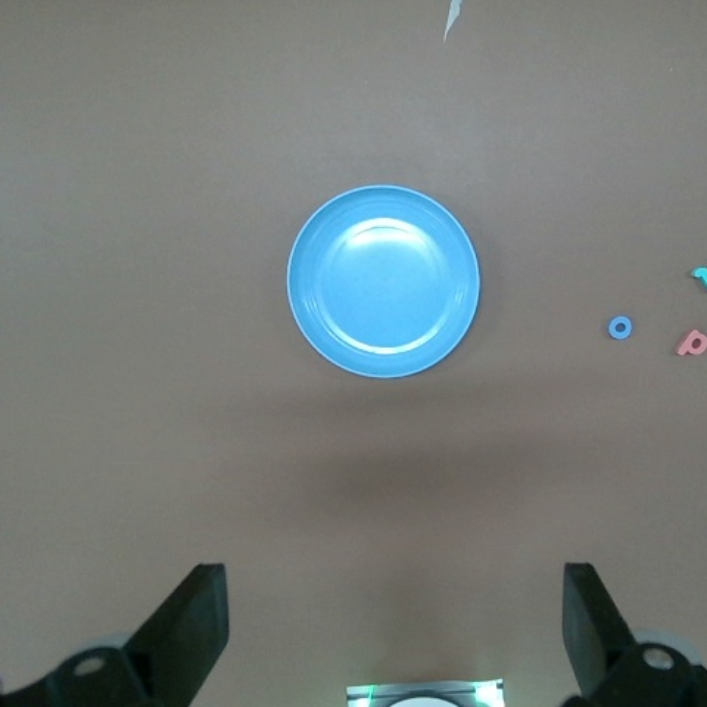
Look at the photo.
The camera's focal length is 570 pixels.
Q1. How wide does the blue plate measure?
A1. 7.8 inches

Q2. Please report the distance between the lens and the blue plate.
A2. 23.8 inches

